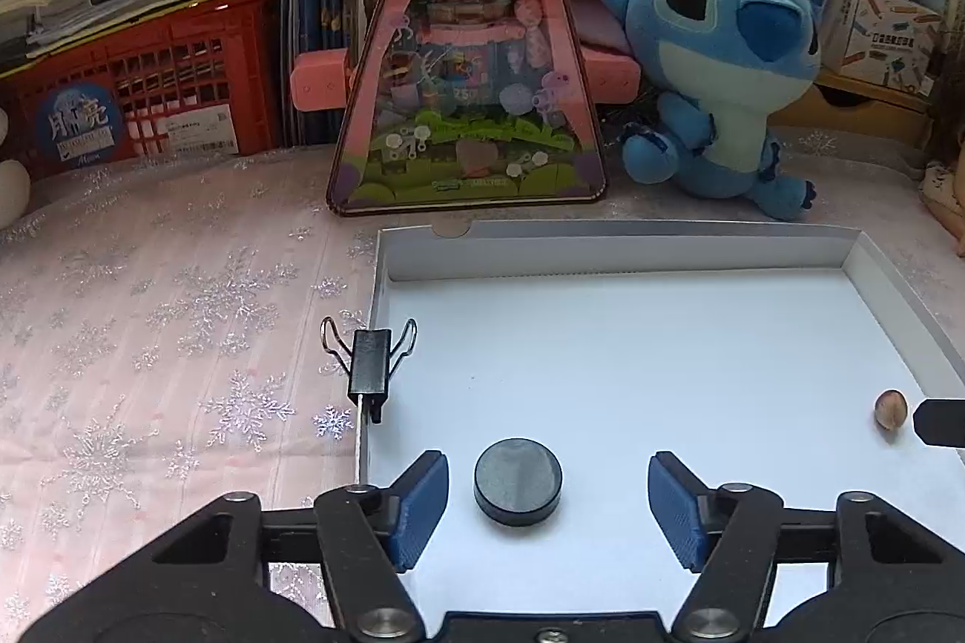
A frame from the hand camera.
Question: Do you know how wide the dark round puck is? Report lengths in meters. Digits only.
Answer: 0.033

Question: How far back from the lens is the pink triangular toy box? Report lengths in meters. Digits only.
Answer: 0.301

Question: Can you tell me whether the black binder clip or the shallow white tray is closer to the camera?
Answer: black binder clip

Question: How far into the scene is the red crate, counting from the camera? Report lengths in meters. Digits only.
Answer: 0.309

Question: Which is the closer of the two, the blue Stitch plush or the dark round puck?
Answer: dark round puck

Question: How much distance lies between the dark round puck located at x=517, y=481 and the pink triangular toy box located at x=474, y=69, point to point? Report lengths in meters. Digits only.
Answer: 0.236

